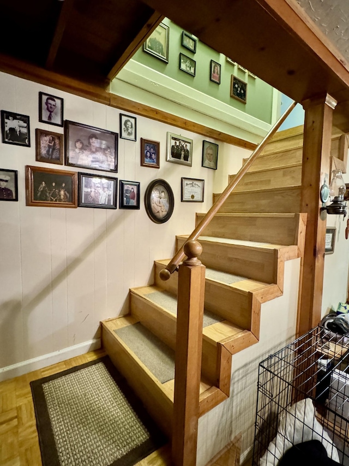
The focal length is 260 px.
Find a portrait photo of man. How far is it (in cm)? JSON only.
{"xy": [50, 109], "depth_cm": 210.8}
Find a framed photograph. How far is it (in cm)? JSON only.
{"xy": [90, 147], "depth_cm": 229.2}
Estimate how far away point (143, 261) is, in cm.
270.2
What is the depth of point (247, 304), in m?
1.733
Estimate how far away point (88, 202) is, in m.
2.311
